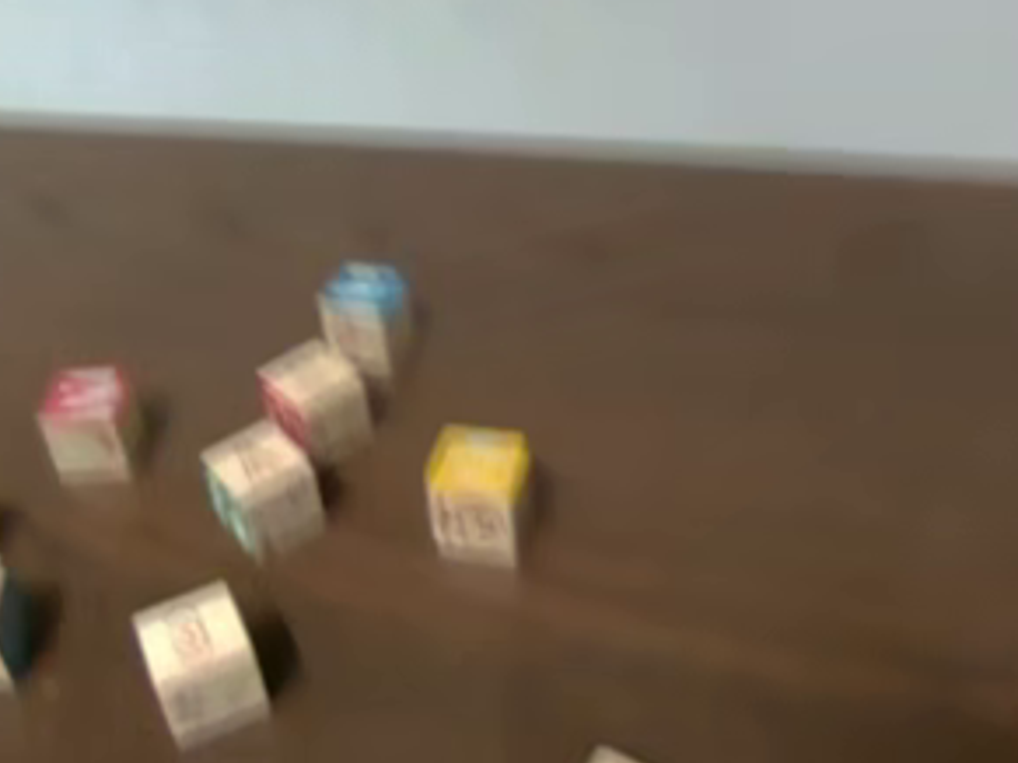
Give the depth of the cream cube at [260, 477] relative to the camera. 39.5cm
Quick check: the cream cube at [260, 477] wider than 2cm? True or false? true
